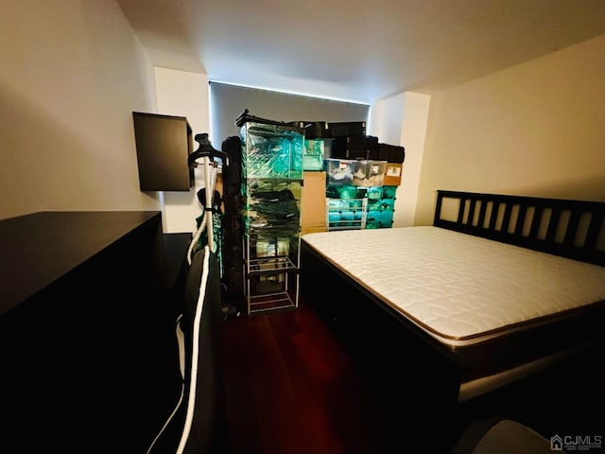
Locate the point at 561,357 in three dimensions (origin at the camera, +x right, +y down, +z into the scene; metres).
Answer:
(1.28, 0.64, 1.15)

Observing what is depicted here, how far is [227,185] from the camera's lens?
2.10 metres

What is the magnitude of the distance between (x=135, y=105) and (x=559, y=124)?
10.6 ft

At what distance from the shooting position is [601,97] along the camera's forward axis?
1625 millimetres

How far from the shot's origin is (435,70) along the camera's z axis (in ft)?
7.34

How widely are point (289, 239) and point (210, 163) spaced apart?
0.98m

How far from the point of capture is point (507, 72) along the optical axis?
2139mm

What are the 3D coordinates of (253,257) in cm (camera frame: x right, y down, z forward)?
(-47, 30, 226)

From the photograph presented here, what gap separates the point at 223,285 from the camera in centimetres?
220

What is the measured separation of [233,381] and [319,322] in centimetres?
83

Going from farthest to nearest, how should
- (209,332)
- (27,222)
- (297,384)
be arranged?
(297,384)
(27,222)
(209,332)

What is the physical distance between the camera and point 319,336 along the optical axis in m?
1.81

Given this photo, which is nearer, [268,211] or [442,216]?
[268,211]

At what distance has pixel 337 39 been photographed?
1748 mm

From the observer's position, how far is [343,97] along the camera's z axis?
3029 millimetres

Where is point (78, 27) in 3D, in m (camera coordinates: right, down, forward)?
(-0.99, -0.88, 1.03)

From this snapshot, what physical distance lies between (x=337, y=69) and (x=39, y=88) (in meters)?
2.16

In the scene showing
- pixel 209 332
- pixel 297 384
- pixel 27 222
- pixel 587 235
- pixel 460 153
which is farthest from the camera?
pixel 460 153

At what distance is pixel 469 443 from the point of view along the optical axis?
0.49 meters

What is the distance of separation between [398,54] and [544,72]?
3.86 feet

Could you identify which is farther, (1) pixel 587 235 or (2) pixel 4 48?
(1) pixel 587 235

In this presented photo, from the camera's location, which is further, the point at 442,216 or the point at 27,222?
the point at 442,216

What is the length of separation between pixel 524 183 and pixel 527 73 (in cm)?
92
